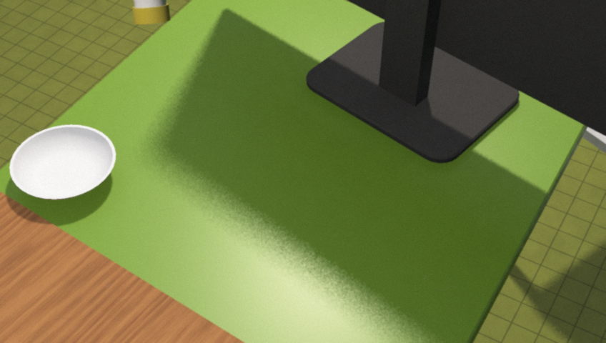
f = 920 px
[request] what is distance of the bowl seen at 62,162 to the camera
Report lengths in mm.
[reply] around 1025 mm
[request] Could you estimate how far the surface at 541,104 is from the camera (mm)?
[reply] around 1105 mm
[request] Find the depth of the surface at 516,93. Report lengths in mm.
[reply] around 1103 mm
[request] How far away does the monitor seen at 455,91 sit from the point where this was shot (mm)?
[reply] around 1105 mm
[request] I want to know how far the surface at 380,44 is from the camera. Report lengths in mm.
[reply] around 1167 mm
